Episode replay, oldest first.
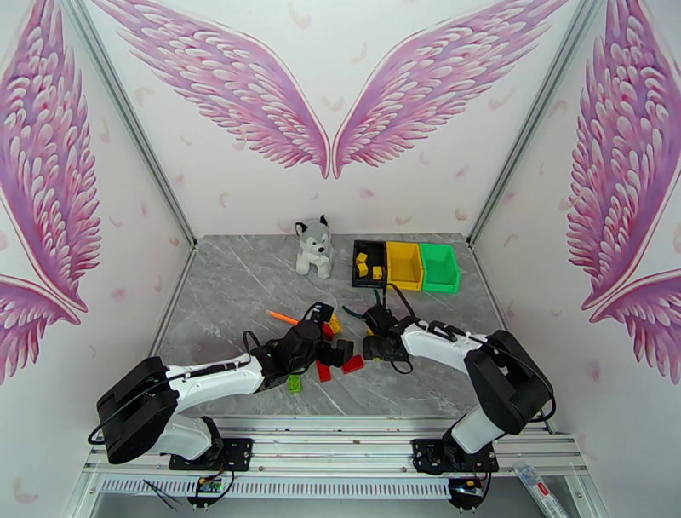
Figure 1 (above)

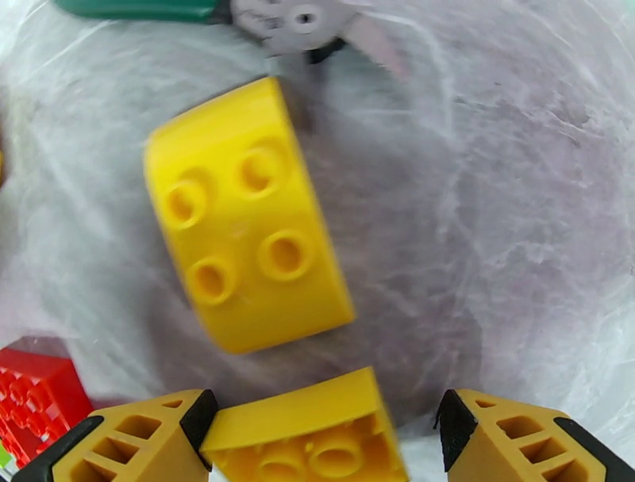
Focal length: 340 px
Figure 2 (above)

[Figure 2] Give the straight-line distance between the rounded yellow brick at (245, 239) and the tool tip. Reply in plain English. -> I'd put it at 0.059 metres.
